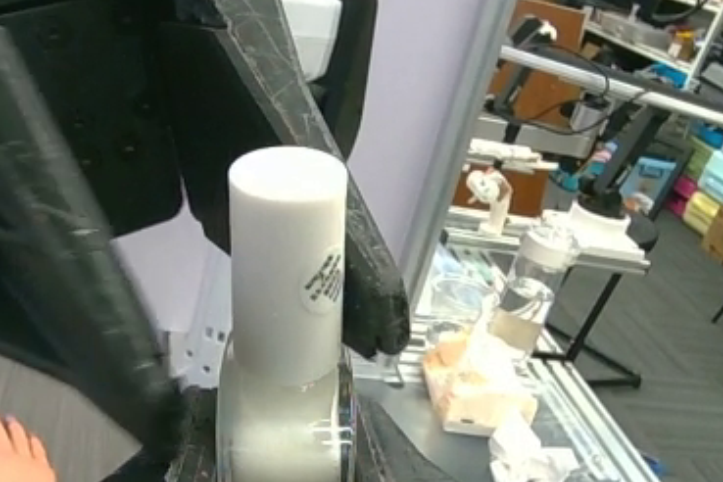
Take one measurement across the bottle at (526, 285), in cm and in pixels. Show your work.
True size: about 6.5 cm
Opposite edges: (507, 277), (554, 298)
Size in the image = sqrt((554 - 507)^2 + (298 - 277)^2) = 51 px
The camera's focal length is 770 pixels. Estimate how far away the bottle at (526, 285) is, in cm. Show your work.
Distance = focal length * true size / size in the image = 770 * 6.5 / 51 = 98.1 cm
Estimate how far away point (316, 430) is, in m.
0.111
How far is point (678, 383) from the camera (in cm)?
286.9
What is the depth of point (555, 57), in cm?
93.4
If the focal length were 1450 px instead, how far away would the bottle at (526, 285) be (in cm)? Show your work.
Distance = focal length * true size / size in the image = 1450 * 6.5 / 51 = 184.8 cm
